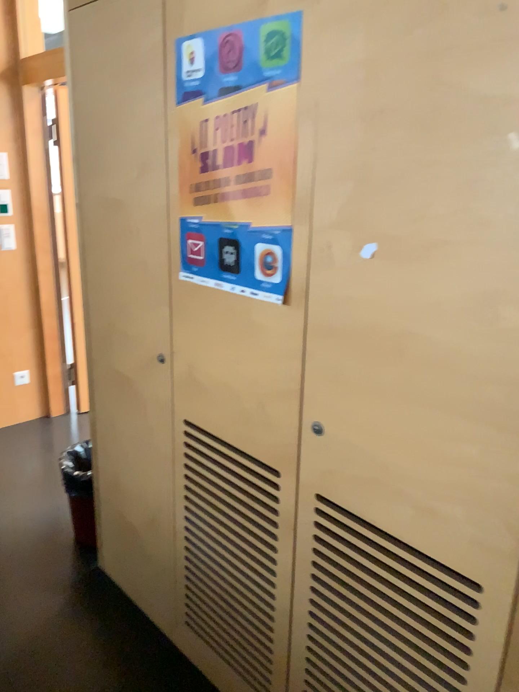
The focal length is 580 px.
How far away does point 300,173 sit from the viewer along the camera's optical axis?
121 centimetres

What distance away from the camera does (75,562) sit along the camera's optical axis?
239 cm

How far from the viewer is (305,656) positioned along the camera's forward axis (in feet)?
4.91

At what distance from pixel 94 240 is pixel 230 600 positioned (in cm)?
122

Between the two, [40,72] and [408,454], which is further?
[40,72]

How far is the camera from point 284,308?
1316 millimetres

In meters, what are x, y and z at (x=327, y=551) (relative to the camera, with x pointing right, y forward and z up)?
(0.16, 1.36, -0.50)

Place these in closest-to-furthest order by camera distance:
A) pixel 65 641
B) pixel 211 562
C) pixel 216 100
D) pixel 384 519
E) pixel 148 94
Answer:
pixel 384 519, pixel 216 100, pixel 148 94, pixel 211 562, pixel 65 641

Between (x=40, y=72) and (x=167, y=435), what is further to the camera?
(x=40, y=72)

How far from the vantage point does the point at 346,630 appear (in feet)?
4.47

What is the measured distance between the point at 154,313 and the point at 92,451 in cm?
82

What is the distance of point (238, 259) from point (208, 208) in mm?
164

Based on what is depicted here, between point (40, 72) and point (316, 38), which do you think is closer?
point (316, 38)

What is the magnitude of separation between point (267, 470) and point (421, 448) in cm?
48

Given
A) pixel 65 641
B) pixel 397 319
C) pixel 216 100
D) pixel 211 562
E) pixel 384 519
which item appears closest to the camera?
pixel 397 319

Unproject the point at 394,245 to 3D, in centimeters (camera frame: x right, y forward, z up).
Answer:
(25, 107, 17)

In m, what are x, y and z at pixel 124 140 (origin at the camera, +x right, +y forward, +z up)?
(-0.39, 1.69, 0.58)

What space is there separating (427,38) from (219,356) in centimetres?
89

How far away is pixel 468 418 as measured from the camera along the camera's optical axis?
3.33 feet

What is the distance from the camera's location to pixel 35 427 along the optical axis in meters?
3.64

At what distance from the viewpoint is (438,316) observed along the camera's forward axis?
1022 mm

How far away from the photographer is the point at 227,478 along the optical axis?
1.61 m

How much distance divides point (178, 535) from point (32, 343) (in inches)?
86.9
